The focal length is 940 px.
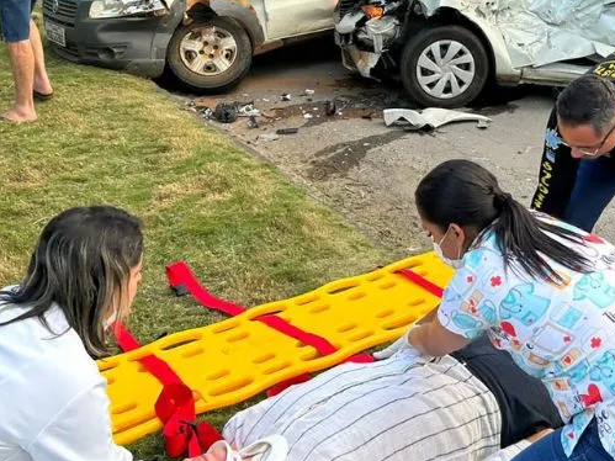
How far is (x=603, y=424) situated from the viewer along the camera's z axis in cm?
251

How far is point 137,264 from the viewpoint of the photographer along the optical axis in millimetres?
2247

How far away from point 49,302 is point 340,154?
4.46m

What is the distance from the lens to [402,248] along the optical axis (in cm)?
498

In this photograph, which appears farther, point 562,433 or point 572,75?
point 572,75

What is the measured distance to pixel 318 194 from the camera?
579 centimetres

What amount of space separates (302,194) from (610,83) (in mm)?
2792

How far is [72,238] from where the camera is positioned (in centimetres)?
218

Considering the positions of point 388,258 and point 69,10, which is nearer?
point 388,258

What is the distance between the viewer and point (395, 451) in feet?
9.57

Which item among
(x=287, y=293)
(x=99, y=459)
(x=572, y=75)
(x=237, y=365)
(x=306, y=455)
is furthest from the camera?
(x=572, y=75)

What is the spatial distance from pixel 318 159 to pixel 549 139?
2.95m

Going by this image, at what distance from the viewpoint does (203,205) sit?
5.46 metres

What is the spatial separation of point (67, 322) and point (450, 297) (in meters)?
1.05

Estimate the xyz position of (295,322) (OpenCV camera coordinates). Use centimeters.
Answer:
(-5, 39, 401)

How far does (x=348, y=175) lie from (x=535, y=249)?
365 cm

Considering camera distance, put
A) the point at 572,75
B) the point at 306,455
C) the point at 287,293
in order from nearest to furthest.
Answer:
the point at 306,455
the point at 287,293
the point at 572,75

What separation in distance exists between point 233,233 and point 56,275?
115 inches

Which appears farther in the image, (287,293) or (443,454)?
(287,293)

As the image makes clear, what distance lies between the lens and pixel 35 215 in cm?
534

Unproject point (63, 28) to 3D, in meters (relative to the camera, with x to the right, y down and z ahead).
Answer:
(-2.00, -1.66, 7.92)

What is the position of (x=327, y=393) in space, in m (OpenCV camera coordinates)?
(0.07, 0.54, 3.15)

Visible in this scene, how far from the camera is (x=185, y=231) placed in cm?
514
